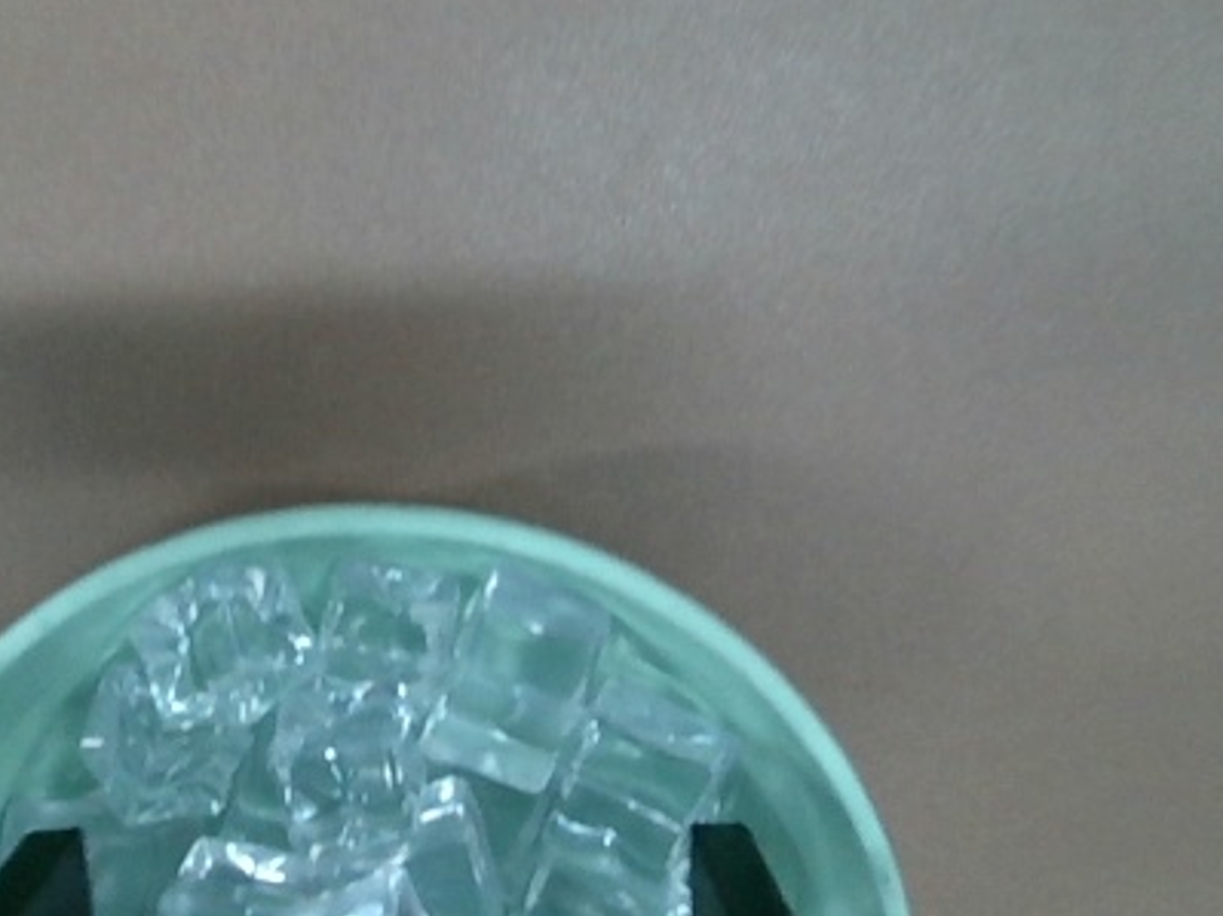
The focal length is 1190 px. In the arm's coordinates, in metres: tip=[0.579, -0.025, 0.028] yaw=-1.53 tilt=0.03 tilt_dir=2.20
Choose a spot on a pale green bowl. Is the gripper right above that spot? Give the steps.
Pale green bowl: at (403, 537)
Spot straight below the gripper: (394, 830)
Gap right in the picture ≈ 0.004 m
Gap up in the picture ≈ 0.049 m
Picture right, in the arm's axes = (cos(yaw), sin(yaw)) = (cos(-1.53), sin(-1.53)) = (0.041, -0.999)
Picture up, in the arm's axes = (-sin(yaw), cos(yaw)) = (0.999, 0.041)
Move = gap right * picture right + gap up * picture up = 0.004 * (0.041, -0.999) + 0.049 * (0.999, 0.041) = (0.049, -0.002) m
Goal = tip + move = (0.579, -0.025) + (0.049, -0.002) = (0.628, -0.027) m
Length of the move = sqrt(0.049^2 + (-0.002)^2) = 0.049 m
Lined up (within 0.02 m)? 0.049 >= 0.02, so no
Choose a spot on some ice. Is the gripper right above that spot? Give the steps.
Ice: at (403, 859)
Spot straight below the gripper: (394, 830)
Gap right in the picture ≈ 0.002 m
Gap up in the picture ≈ -0.004 m
Picture right, in the arm's axes = (cos(yaw), sin(yaw)) = (cos(-1.53), sin(-1.53)) = (0.041, -0.999)
Picture up, in the arm's axes = (-sin(yaw), cos(yaw)) = (0.999, 0.041)
Move = gap right * picture right + gap up * picture up = 0.002 * (0.041, -0.999) + (-0.004) * (0.999, 0.041) = (-0.004, -0.002) m
Goal = tip + move = (0.579, -0.025) + (-0.004, -0.002) = (0.575, -0.027) m
Length of the move = sqrt((-0.004)^2 + (-0.002)^2) = 0.004 m
Lined up (within 0.02 m)? 0.004 < 0.02, so yes
